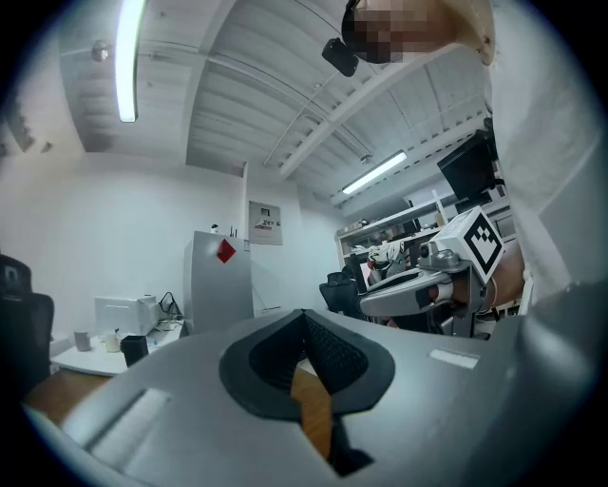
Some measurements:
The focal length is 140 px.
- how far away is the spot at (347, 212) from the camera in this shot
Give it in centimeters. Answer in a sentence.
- The camera depth at the spot at (347, 212) is 370 centimetres.
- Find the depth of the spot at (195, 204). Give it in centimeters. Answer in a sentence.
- From where the picture was taken, the spot at (195, 204) is about 154 centimetres away.
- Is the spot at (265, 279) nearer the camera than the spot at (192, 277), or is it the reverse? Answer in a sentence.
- Looking at the spot at (265, 279) and the spot at (192, 277), the camera sits closer to the spot at (192, 277).
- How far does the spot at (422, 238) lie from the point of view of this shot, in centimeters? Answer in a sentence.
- The z-distance from the camera to the spot at (422, 238) is 191 centimetres.
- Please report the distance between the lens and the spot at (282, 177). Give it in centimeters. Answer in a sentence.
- The distance between the lens and the spot at (282, 177) is 232 centimetres.
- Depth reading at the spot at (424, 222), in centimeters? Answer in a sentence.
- Relative to the camera, the spot at (424, 222) sits at a depth of 253 centimetres.
